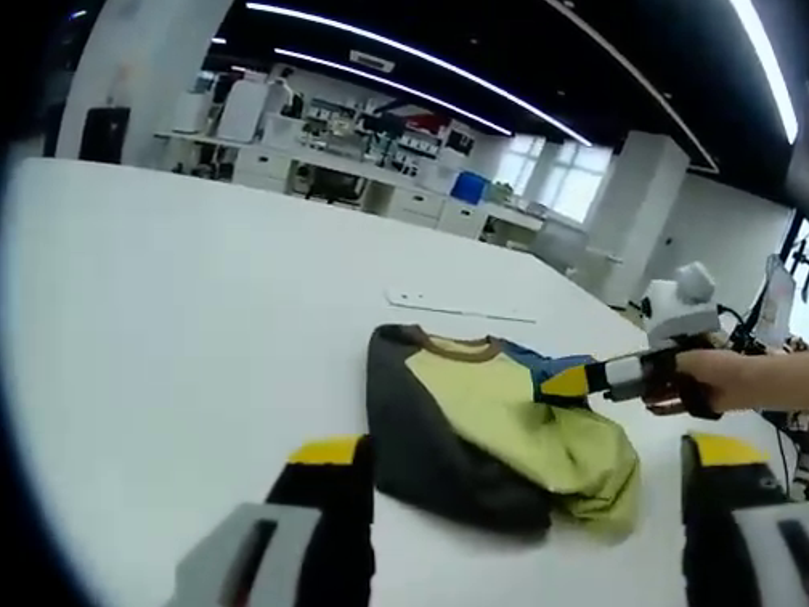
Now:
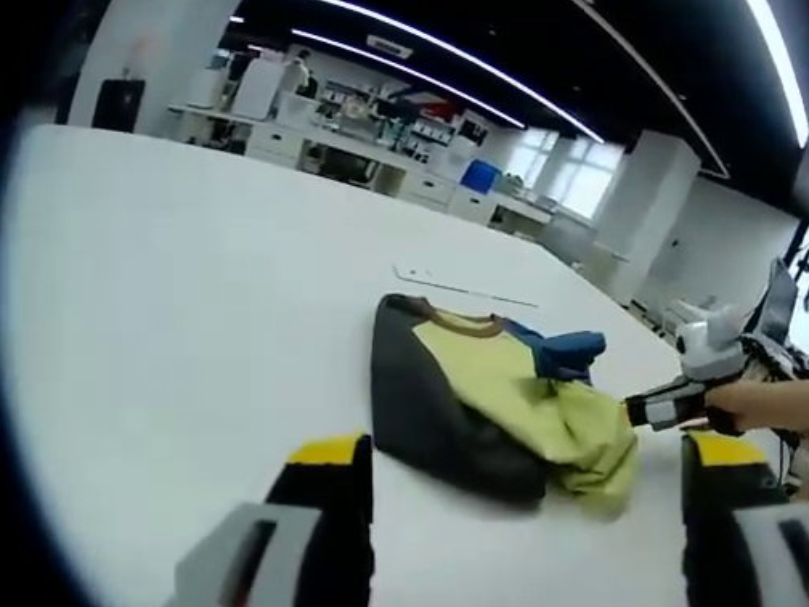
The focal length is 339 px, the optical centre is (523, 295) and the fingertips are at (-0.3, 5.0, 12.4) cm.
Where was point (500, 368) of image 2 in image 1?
[497, 395]
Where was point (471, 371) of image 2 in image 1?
[468, 403]
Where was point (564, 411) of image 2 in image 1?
[565, 438]
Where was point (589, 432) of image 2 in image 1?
[592, 459]
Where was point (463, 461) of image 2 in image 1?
[463, 497]
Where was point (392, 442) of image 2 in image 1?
[390, 477]
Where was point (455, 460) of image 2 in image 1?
[454, 496]
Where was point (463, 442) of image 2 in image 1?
[464, 479]
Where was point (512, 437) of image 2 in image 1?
[514, 470]
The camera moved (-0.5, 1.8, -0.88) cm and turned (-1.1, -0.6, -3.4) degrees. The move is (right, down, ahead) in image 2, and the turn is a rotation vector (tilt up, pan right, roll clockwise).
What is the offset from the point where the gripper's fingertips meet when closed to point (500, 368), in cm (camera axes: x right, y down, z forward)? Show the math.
Same point in image 1: (497, 395)
Lens distortion: too large to triangulate
Depth by eye ≈ 39.0 cm
Right of the camera = (x - centre x) · depth / focal length = (500 - 523) · 39.0 / 339 = -2.6 cm
Down from the camera = (y - centre y) · depth / focal length = (368 - 295) · 39.0 / 339 = 8.4 cm
From the fingertips = (right, down, depth) - fingertips = (-2.6, 8.4, 39.0) - (-0.3, 5.0, 12.4) = (-2.3, 3.4, 26.6) cm
If I closed now, would that point be between the fingertips? no
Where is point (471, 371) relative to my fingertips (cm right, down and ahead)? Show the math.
Same point in image 1: (468, 403)
Lens distortion: too large to triangulate
Depth by eye ≈ 35.2 cm
Right of the camera ≈ -5.6 cm
Down from the camera ≈ 8.1 cm
From the fingertips = (right, down, depth) - fingertips = (-5.6, 8.1, 35.2) - (-0.3, 5.0, 12.4) = (-5.3, 3.1, 22.8) cm
If I closed now, would that point be between the fingertips? no
